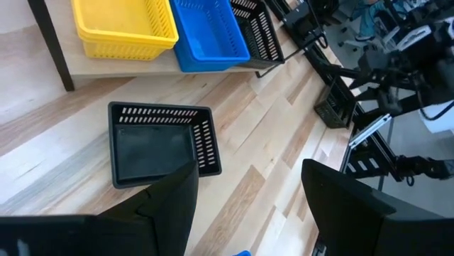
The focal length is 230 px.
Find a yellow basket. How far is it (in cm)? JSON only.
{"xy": [139, 18], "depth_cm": 34.0}
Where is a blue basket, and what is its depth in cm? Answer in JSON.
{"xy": [210, 46], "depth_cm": 43.0}
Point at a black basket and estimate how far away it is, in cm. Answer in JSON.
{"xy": [163, 134], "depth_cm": 38.4}
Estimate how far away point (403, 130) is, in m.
3.28
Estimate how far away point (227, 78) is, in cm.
50.9
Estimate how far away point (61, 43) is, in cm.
28.8
